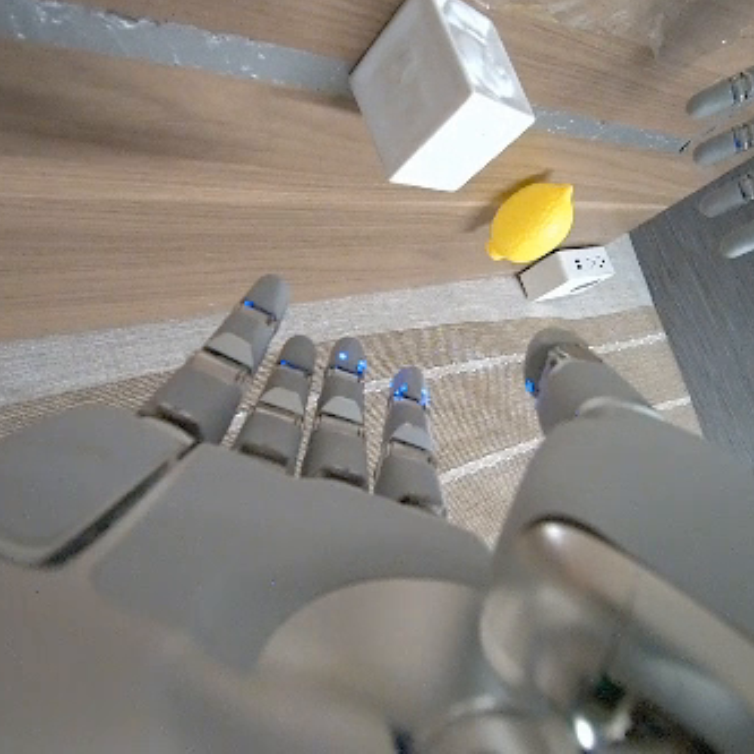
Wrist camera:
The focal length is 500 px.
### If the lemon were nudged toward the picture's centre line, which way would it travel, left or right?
left

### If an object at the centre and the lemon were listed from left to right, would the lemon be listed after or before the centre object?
after

